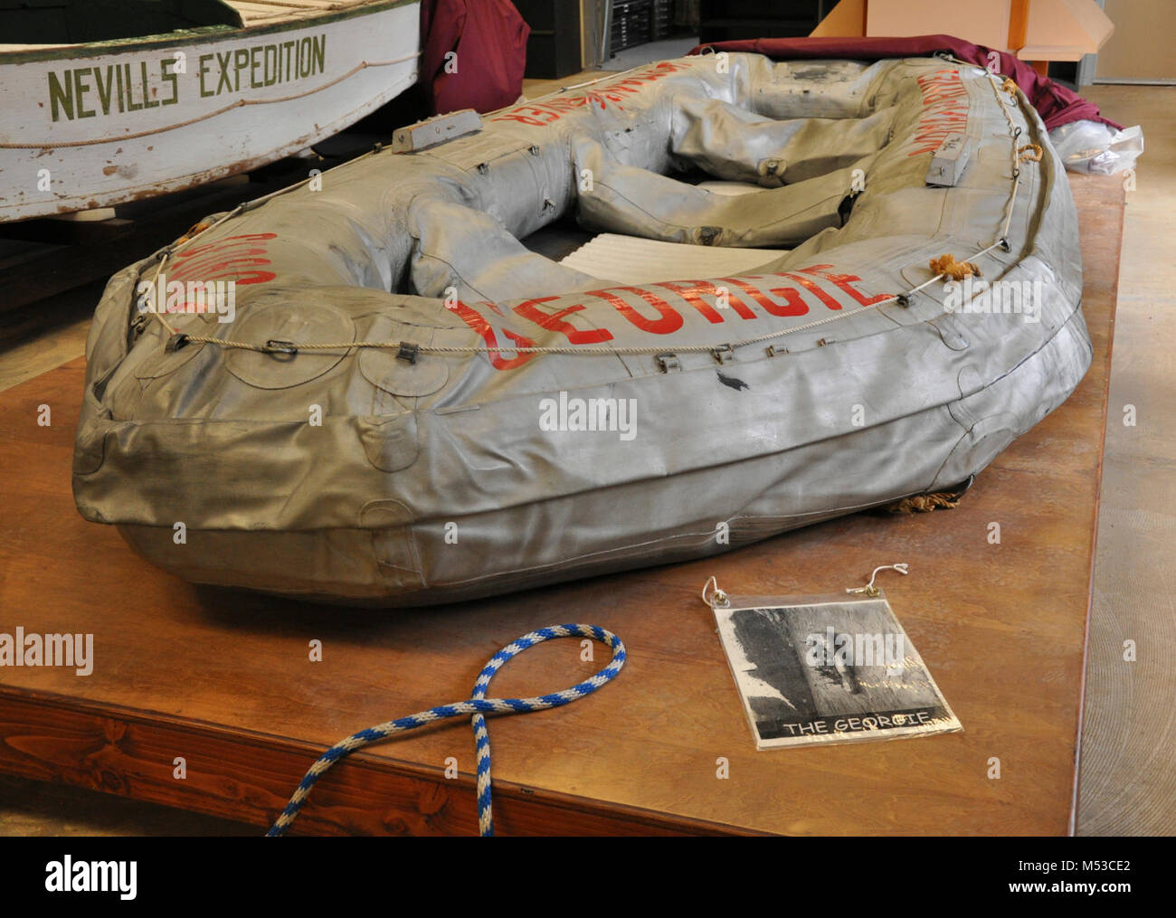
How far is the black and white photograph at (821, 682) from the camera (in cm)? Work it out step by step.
Endpoints: (713, 610), (960, 728)
True span ≈ 33.4 cm
Span in pixels = √((960 - 713)² + (728 - 610)²) = 274 px
Focal length ≈ 1090 px
Distance = focal length · true span / span in pixels = 1090 · 33.4 / 274 = 132.9 cm
